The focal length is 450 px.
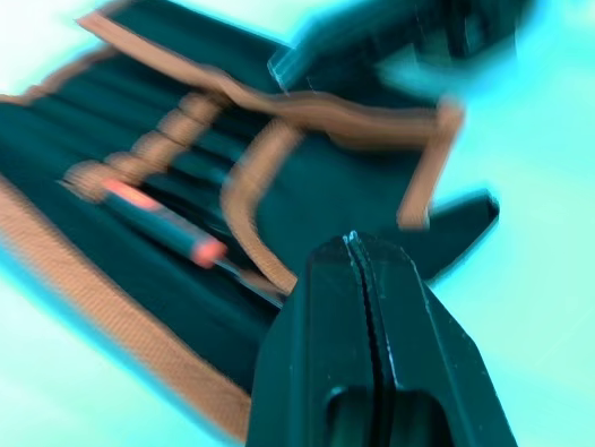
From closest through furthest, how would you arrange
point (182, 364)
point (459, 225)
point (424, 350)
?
point (424, 350) < point (182, 364) < point (459, 225)

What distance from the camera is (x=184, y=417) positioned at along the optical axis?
0.366 feet

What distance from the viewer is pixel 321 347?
0.200 feet

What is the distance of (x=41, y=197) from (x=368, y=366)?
0.415ft

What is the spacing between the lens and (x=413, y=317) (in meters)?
0.066

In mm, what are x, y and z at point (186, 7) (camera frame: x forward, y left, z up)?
(223, 57, 110)

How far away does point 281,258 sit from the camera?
14.1 cm

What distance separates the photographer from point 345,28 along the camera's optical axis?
6.97 inches

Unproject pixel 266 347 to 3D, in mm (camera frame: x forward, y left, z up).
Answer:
(66, 5, -18)

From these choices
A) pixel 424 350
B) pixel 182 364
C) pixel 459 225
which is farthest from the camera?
pixel 459 225

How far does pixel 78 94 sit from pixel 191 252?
0.103 metres

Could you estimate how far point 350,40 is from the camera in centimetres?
17.7

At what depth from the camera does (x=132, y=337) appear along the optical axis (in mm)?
117

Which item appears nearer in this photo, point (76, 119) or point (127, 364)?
point (127, 364)

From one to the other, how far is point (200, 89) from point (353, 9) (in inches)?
2.87

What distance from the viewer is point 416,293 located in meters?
0.070

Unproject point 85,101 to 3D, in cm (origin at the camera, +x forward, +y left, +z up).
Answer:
(18.6, 8.9, 5.1)

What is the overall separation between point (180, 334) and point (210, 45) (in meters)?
0.142

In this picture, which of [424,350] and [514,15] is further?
[514,15]

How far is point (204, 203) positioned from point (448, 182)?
0.298ft

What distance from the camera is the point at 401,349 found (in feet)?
0.199

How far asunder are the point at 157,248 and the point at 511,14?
0.172 meters

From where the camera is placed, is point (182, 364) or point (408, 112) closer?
point (182, 364)
